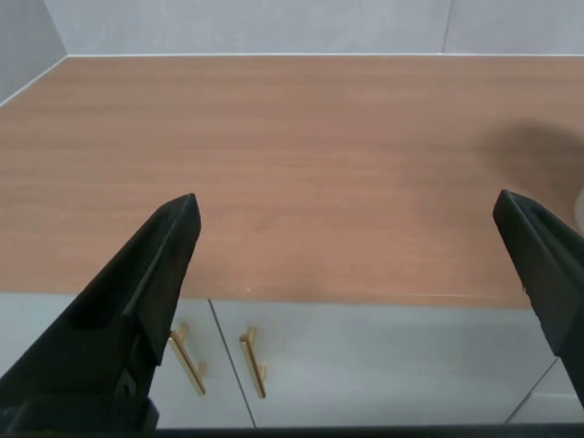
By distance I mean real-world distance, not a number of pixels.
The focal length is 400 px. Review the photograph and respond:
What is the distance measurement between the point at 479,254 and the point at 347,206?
0.153 meters

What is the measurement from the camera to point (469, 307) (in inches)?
14.18

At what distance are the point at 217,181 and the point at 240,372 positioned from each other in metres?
0.257

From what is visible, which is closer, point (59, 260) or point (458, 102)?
point (59, 260)

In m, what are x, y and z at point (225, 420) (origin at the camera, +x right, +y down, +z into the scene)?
(-0.115, 0.355, 0.701)

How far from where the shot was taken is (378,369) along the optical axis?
500 mm

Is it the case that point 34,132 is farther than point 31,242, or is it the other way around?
point 34,132

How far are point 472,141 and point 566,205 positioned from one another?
160 mm

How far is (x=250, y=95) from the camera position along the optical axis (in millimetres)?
694

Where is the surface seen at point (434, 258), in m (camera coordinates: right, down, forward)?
(0.145, 0.040, 0.391)

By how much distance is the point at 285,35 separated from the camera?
812 mm

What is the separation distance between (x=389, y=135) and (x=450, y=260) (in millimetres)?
247

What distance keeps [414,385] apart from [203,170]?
406 mm

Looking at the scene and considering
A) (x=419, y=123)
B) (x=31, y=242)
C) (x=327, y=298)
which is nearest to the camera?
(x=327, y=298)

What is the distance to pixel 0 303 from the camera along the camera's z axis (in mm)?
433

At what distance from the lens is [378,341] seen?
1.456 feet

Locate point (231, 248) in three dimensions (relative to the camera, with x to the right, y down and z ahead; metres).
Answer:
(-0.062, 0.031, 0.420)

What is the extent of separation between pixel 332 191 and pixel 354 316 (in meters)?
0.155

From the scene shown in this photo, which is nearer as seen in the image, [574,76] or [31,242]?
[31,242]

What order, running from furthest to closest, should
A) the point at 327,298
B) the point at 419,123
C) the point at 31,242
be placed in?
the point at 419,123 > the point at 31,242 > the point at 327,298

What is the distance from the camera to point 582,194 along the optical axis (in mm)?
410

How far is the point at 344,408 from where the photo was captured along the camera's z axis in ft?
2.027

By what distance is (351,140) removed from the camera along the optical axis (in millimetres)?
567
